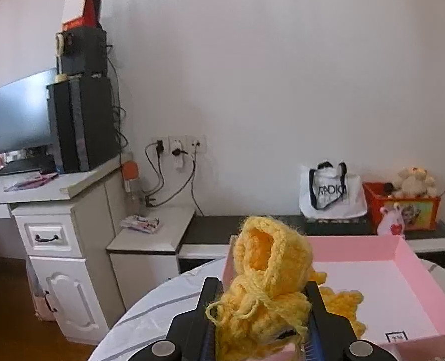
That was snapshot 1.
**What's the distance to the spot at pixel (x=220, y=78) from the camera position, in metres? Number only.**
1.50

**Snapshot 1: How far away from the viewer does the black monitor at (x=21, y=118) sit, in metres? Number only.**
1.50

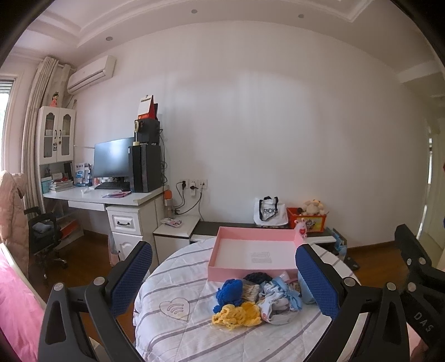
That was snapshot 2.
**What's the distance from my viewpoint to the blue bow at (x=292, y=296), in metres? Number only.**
0.27

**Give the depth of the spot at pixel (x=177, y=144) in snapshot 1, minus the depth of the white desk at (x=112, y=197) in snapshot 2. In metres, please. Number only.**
0.40

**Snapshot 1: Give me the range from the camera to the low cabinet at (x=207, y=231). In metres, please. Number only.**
1.43

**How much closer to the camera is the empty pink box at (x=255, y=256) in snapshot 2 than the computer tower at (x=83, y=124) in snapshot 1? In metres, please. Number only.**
0.74

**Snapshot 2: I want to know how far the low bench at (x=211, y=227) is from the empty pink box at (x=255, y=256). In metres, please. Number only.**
1.06

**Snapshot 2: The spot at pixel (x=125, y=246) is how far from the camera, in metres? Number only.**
1.28

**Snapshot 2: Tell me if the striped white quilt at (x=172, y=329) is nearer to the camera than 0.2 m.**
no

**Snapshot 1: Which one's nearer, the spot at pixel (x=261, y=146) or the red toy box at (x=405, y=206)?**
red toy box at (x=405, y=206)

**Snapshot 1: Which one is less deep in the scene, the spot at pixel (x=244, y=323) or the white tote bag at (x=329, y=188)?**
spot at pixel (x=244, y=323)

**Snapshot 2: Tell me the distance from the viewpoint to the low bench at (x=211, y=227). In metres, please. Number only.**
1.53

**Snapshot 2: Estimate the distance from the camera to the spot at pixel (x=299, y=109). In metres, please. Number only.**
1.53

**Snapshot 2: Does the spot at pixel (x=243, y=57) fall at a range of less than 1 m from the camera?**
no

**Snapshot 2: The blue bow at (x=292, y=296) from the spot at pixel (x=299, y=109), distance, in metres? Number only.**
1.79

